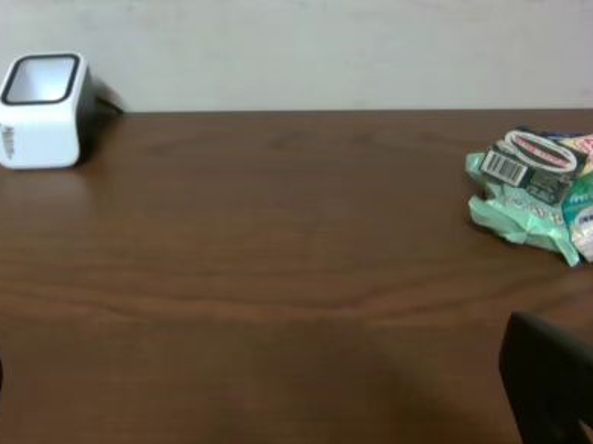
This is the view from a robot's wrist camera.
the packet at (x=522, y=218) z distance from camera ... 36.8 centimeters
the packet at (x=522, y=218) left/right of gripper ... right
